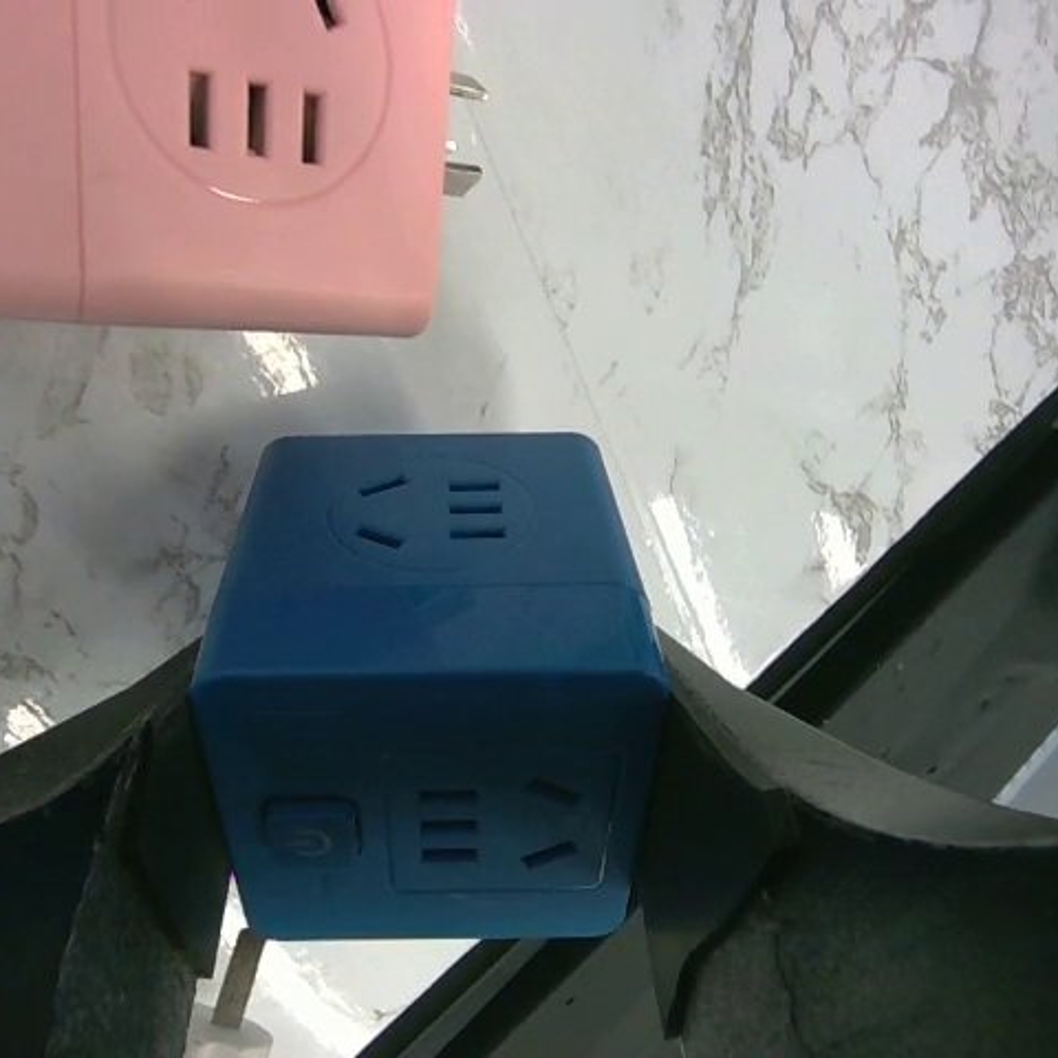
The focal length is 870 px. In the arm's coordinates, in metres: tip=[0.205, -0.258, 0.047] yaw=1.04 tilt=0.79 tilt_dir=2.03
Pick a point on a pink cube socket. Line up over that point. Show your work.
Pink cube socket: pixel (168, 155)
Going straight down, the gripper lands at: (435, 640)
Offset right in the picture ≈ -0.044 m
Offset up in the picture ≈ 0.071 m
Picture right, in the arm's axes = (cos(yaw), sin(yaw)) = (cos(1.04), sin(1.04)) = (0.506, 0.862)
Picture up, in the arm's axes = (-sin(yaw), cos(yaw)) = (-0.862, 0.506)
Move = offset right × picture right + offset up × picture up = -0.044 × (0.506, 0.862) + 0.071 × (-0.862, 0.506) = (-0.083, -0.002) m
Goal = tip + move = (0.205, -0.258) + (-0.083, -0.002) = (0.122, -0.260) m
Distance to move = √((-0.083)² + (-0.002)²) = 0.083 m
Already lined up (within 0.02 m)? 0.083 ≥ 0.02, so no
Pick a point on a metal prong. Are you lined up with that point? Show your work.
Metal prong: pixel (236, 988)
Going straight down, the gripper lands at: (435, 640)
Offset right in the picture ≈ -0.032 m
Offset up in the picture ≈ -0.079 m
Picture right, in the arm's axes = (cos(yaw), sin(yaw)) = (cos(1.04), sin(1.04)) = (0.506, 0.862)
Picture up, in the arm's axes = (-sin(yaw), cos(yaw)) = (-0.862, 0.506)
Move = offset right × picture right + offset up × picture up = -0.032 × (0.506, 0.862) + (-0.079) × (-0.862, 0.506) = (0.052, -0.068) m
Goal = tip + move = (0.205, -0.258) + (0.052, -0.068) = (0.257, -0.326) m
Distance to move = √(0.052² + (-0.068)²) = 0.086 m
Lined up (within 0.02 m)? 0.086 ≥ 0.02, so no
